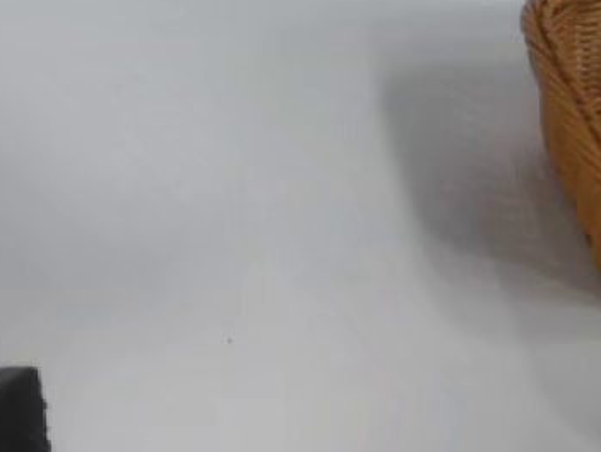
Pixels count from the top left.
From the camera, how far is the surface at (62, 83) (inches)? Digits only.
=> 21.2
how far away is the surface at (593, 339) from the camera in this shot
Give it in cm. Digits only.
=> 43.2
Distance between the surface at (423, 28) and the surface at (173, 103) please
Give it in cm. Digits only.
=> 17.7
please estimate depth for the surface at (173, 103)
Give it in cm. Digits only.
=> 53.2
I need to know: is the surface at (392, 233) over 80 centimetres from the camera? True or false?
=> false
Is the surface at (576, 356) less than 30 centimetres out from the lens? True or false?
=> false
